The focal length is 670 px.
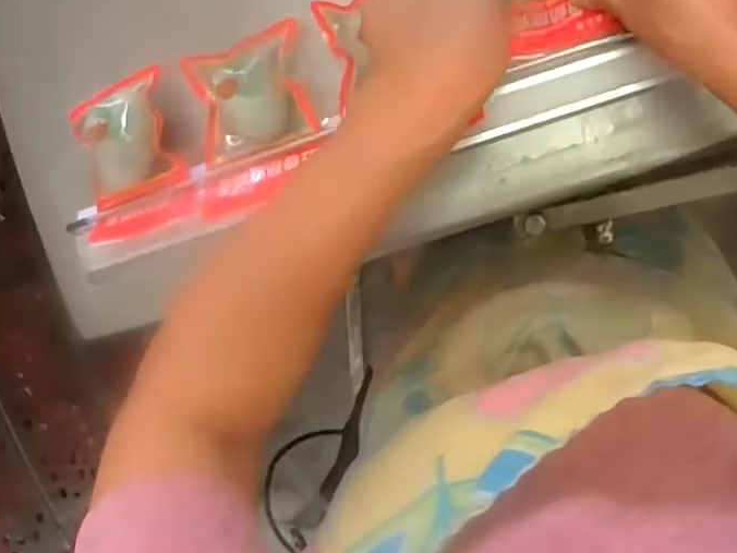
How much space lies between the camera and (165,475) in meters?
0.25

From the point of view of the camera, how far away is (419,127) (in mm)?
303

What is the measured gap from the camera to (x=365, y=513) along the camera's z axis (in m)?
0.28

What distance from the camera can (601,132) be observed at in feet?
1.36

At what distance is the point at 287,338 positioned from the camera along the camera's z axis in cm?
29.2

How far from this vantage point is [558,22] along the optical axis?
1.250ft
